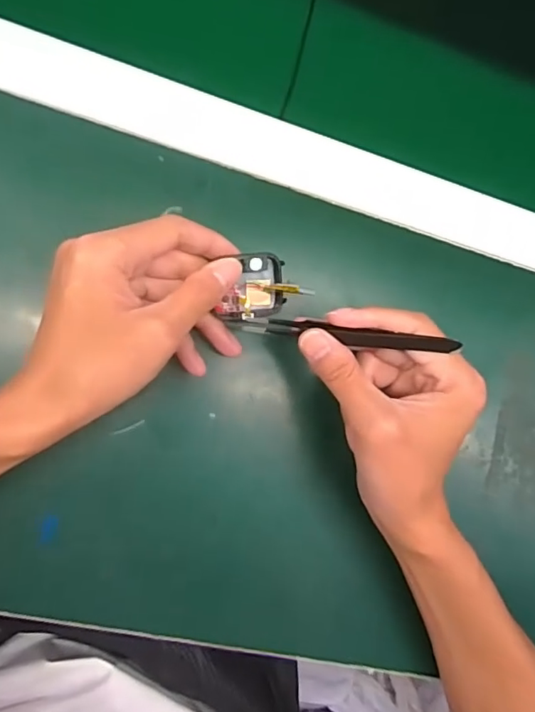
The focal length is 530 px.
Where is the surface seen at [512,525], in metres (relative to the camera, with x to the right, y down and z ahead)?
(0.177, 0.123, 0.386)

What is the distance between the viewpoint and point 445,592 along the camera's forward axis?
1.031ft

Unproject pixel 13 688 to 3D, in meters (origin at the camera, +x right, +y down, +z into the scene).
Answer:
(-0.197, 0.259, 0.415)

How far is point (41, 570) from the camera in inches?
12.70

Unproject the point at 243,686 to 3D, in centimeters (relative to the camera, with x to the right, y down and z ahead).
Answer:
(-1.9, 26.1, 42.2)

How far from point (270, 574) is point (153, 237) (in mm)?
230

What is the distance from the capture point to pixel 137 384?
27.4 cm

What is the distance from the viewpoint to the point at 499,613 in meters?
0.32

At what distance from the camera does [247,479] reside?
0.36m

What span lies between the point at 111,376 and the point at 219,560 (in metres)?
0.16

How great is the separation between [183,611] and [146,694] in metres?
0.14

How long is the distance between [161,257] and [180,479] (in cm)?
14.8

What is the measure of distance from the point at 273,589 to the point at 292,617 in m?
0.02

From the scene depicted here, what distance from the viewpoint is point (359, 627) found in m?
0.36

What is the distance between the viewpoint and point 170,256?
299 mm

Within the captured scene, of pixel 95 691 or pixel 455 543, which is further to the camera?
pixel 95 691

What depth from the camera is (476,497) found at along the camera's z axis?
0.39 meters

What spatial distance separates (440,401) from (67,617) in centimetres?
25.6

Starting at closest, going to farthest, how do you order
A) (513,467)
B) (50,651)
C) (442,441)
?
(442,441), (513,467), (50,651)

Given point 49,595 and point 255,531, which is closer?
point 49,595

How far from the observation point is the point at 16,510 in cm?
32.0

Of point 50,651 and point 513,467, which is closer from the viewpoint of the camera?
point 513,467

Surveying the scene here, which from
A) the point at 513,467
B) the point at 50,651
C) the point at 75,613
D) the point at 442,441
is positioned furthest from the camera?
the point at 50,651
